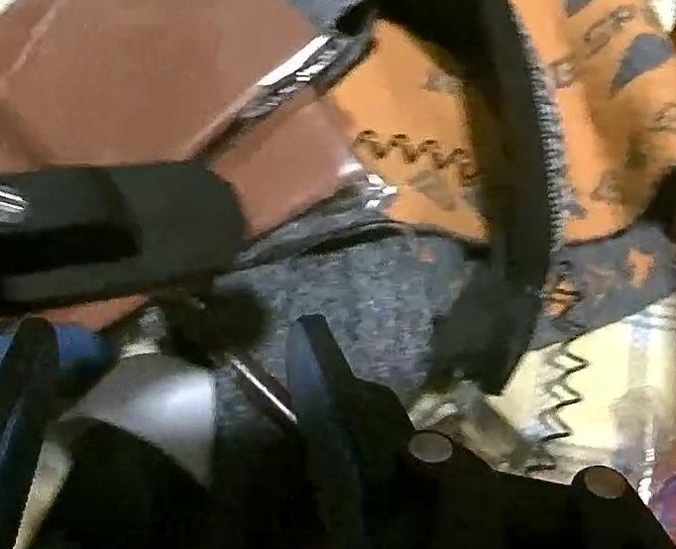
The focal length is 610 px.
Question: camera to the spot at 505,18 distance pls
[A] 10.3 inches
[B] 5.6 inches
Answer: B

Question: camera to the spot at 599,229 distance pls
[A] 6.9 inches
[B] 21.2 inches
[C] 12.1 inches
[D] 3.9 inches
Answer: A

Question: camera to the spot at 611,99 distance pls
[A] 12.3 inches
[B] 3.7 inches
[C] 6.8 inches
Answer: C

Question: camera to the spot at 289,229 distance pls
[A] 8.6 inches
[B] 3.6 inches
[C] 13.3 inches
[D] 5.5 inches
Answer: D

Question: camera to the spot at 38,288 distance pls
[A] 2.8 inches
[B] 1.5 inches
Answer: A

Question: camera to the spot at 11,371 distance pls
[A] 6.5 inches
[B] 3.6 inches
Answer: B

